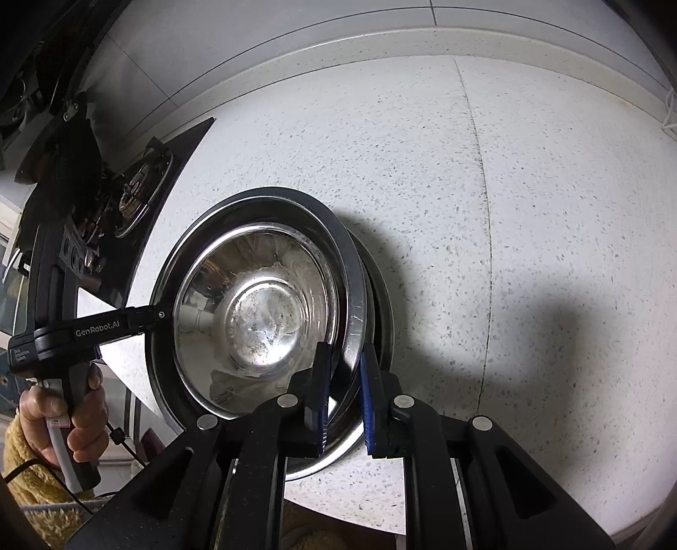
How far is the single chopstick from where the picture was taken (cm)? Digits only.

no single chopstick in this image

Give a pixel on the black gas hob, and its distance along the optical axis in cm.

[127, 190], 38.4cm

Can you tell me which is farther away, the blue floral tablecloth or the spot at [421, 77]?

not visible

